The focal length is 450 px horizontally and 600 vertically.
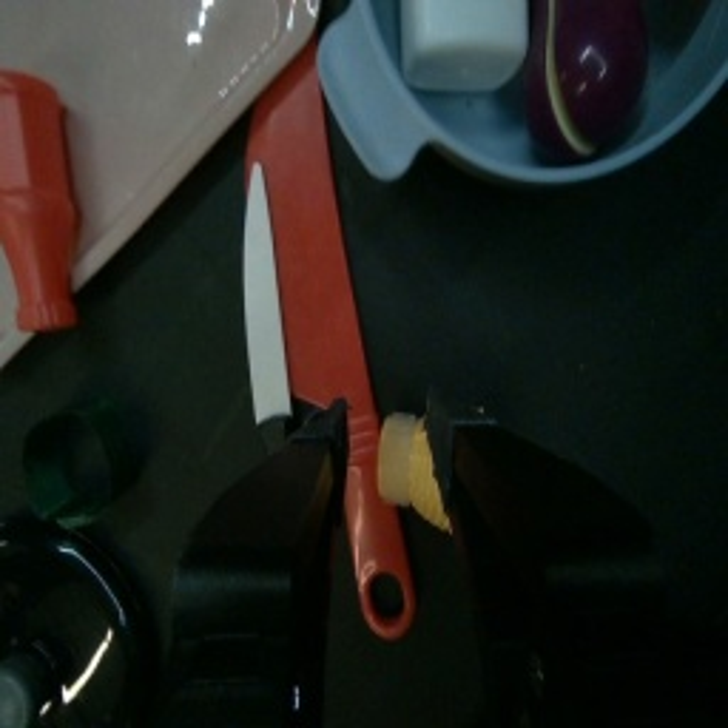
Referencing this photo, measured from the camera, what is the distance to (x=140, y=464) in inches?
7.75

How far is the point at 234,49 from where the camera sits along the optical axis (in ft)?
0.58

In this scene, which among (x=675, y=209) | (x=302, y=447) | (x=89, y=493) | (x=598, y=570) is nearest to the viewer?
(x=598, y=570)

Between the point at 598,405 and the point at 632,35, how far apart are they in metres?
0.09

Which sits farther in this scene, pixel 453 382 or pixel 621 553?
pixel 453 382

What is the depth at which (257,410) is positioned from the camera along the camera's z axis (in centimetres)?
18.2

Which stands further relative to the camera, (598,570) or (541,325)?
(541,325)

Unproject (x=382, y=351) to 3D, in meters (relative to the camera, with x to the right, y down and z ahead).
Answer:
(0.006, -0.003, 0.179)

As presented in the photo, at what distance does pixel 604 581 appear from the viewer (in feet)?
0.23

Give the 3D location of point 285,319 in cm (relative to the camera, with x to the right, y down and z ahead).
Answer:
(-3.3, -1.3, 18.1)

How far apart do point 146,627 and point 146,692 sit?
0.02 metres

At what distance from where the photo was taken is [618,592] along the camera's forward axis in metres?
0.07

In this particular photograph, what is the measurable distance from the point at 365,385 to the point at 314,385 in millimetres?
21

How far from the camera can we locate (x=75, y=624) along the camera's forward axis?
0.20m

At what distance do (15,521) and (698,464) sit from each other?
29.5cm

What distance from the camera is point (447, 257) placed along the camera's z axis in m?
0.17

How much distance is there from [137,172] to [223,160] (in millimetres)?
37

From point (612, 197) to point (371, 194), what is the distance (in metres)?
0.09

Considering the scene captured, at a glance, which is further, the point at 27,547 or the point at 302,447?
the point at 27,547

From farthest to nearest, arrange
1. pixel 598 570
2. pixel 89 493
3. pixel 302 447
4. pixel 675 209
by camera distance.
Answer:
pixel 89 493 → pixel 675 209 → pixel 302 447 → pixel 598 570

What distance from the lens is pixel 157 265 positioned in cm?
18.9

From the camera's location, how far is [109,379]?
0.20 m

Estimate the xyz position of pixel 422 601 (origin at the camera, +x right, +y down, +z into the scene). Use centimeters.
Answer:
(2.3, 7.4, 18.4)
